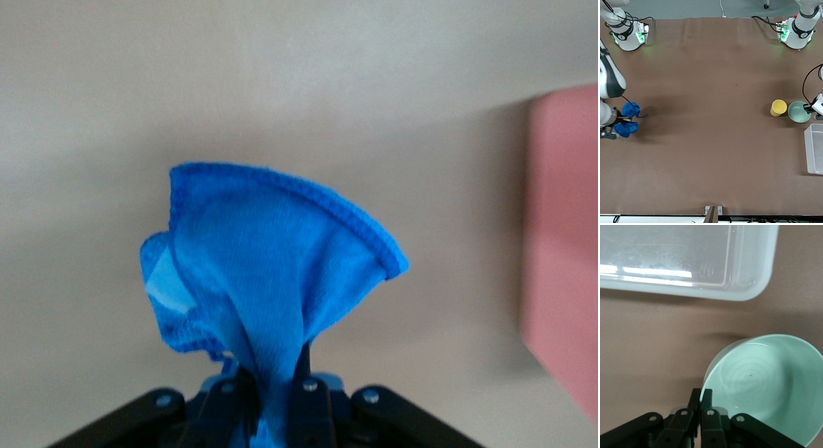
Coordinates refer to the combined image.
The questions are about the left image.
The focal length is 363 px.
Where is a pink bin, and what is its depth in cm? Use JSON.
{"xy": [561, 260], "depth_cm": 24.3}
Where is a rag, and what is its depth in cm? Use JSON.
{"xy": [271, 281], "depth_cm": 13.4}
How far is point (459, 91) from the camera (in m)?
0.24
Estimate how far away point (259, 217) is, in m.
0.14
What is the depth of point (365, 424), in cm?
10.4
